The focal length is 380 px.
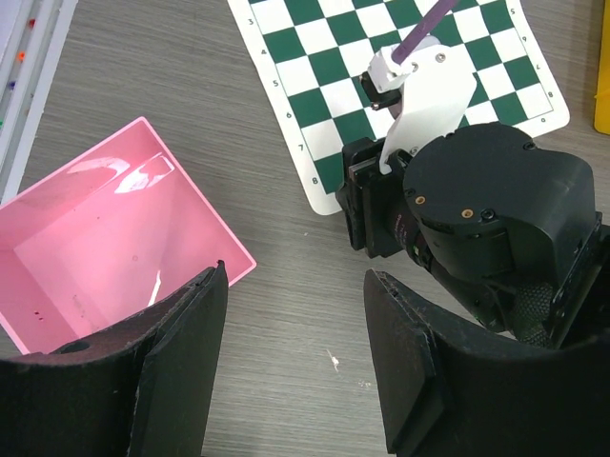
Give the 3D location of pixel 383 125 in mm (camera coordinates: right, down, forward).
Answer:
(83, -113, 399)

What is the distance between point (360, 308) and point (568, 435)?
32.9cm

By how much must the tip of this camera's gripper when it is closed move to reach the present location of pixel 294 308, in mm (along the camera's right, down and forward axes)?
(-8, 57, 212)

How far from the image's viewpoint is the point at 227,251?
1.170 feet

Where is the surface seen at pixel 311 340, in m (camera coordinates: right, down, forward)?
(0.005, 0.106, 0.360)

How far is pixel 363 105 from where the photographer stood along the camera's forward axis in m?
0.40

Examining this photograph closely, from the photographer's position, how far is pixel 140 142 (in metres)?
0.32

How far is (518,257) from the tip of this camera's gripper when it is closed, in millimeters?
93

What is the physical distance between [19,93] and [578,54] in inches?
24.57

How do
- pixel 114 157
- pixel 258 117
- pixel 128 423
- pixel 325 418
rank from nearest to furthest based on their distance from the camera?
pixel 128 423 < pixel 114 157 < pixel 325 418 < pixel 258 117

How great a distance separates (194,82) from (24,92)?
165 millimetres

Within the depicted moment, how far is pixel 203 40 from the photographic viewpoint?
0.38 metres

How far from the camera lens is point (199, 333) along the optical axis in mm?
100

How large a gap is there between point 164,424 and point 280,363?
29.3 cm

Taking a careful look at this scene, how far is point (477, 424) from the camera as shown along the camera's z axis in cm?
6.5

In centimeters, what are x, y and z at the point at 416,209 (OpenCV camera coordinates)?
(4.8, -0.9, 16.1)

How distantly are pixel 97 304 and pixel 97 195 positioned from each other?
99 mm

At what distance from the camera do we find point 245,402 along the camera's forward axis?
343mm

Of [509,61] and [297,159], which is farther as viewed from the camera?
[509,61]

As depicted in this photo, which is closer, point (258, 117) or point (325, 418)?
point (325, 418)

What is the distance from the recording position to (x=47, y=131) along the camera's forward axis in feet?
1.15

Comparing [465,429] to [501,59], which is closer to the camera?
[465,429]

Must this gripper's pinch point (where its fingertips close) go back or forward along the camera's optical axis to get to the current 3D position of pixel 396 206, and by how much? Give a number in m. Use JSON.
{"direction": "forward", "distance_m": 0.110}

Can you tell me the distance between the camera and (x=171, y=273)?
347mm

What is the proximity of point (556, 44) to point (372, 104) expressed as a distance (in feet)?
1.22

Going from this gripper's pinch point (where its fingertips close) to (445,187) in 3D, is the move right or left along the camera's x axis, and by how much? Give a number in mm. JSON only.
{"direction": "right", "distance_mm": 62}

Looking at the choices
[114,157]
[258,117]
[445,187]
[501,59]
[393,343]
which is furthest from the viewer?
[501,59]
